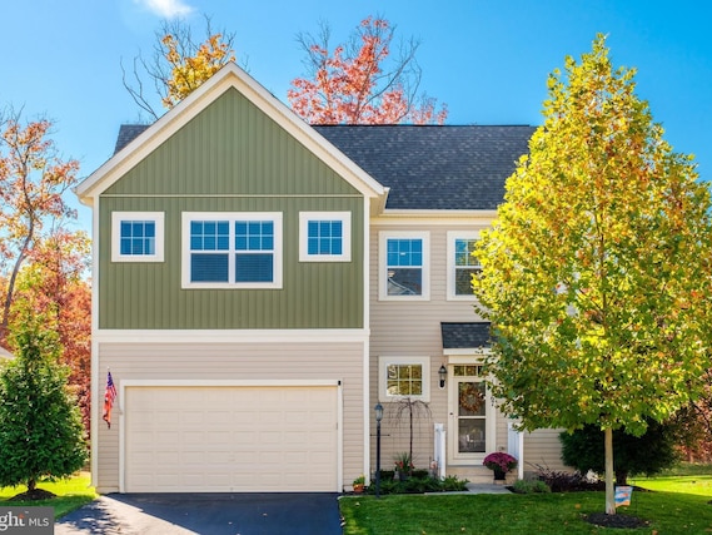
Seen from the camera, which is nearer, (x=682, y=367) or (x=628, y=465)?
(x=682, y=367)

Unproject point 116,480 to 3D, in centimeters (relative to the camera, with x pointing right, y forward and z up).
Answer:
(-447, 1645, -398)

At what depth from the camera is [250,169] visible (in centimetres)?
1686

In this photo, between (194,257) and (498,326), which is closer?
(498,326)

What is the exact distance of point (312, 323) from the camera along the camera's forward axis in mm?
16622

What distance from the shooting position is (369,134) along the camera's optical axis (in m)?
21.4

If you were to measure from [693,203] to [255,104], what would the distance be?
840 cm

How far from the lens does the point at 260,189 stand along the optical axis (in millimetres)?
16808

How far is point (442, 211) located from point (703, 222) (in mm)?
6709

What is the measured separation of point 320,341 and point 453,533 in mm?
5274

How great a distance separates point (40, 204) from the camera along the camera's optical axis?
102 feet

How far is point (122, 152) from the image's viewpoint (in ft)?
54.5

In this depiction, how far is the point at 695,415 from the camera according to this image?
15.6m

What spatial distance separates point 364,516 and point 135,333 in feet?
19.2

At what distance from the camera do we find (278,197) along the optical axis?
1679 cm

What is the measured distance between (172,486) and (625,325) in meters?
9.14

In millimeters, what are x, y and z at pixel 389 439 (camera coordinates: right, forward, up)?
(696, 18039, -3533)

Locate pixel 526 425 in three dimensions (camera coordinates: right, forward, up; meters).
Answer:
(2.53, 12.99, -2.35)

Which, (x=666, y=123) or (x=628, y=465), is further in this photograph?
(x=628, y=465)

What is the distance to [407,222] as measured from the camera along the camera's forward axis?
60.9ft

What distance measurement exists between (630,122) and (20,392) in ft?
37.1
